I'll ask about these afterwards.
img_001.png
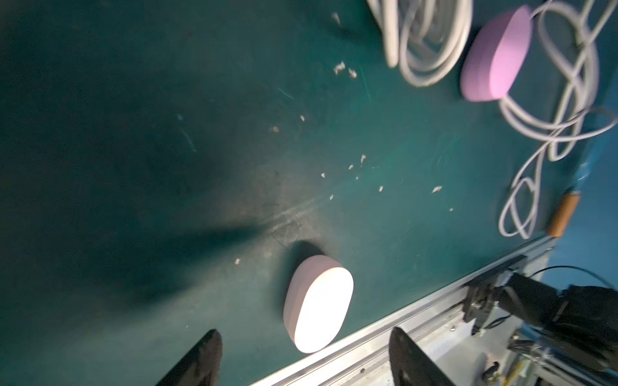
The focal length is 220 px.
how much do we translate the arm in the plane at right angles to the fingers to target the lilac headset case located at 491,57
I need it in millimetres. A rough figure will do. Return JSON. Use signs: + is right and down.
{"right_mm": 138, "down_mm": -110}
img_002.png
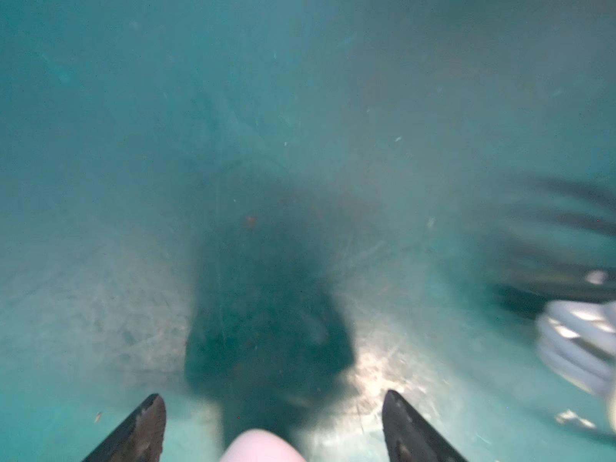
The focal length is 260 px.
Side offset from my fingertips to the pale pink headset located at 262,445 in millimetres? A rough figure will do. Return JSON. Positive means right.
{"right_mm": -4}
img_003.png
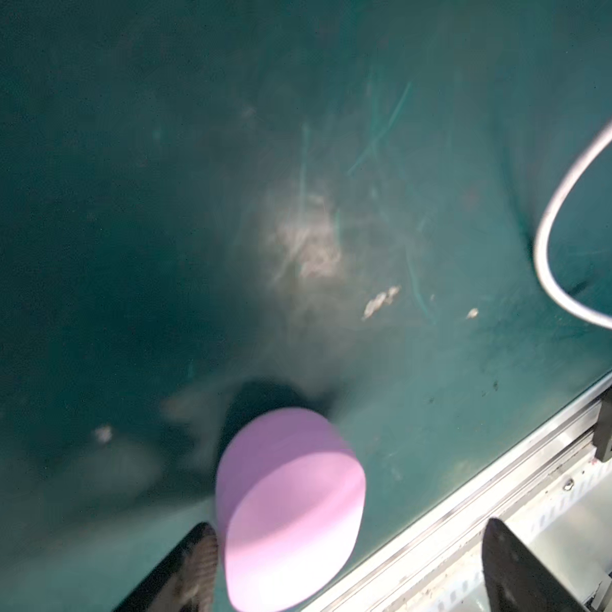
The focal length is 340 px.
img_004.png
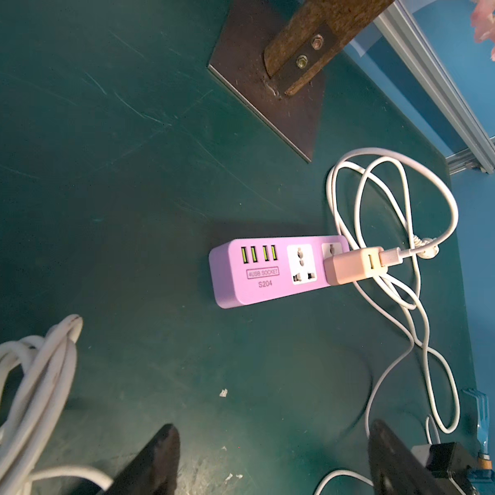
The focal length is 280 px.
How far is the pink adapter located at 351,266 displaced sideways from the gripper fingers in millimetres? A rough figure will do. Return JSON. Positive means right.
{"right_mm": 69}
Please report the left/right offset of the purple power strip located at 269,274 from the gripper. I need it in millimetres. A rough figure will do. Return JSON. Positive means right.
{"right_mm": -4}
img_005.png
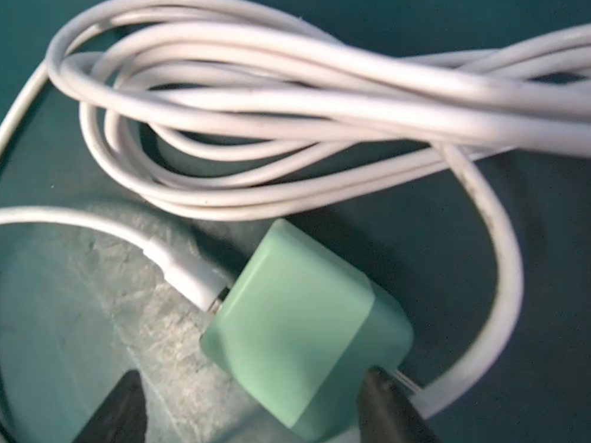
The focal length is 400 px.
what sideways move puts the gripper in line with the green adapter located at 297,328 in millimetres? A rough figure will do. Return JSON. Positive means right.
{"right_mm": 9}
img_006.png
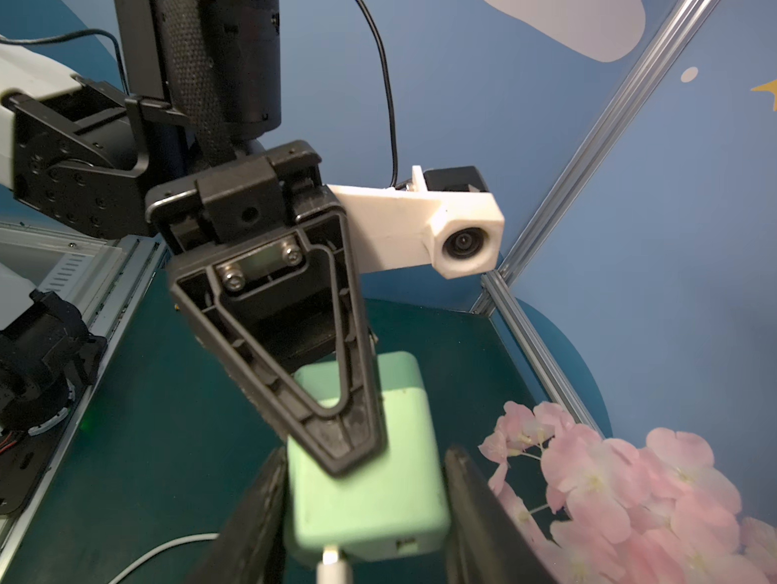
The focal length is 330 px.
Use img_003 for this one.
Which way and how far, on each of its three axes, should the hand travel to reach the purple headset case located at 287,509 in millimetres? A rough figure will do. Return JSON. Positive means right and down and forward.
{"right_mm": -16, "down_mm": -11, "forward_mm": -3}
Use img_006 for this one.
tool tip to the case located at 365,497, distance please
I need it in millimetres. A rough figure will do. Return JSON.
{"estimate_mm": 13}
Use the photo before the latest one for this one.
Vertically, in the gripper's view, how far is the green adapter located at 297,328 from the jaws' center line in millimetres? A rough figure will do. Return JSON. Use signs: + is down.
{"down_mm": -7}
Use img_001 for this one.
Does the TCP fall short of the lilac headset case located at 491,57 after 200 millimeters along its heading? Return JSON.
{"estimate": false}
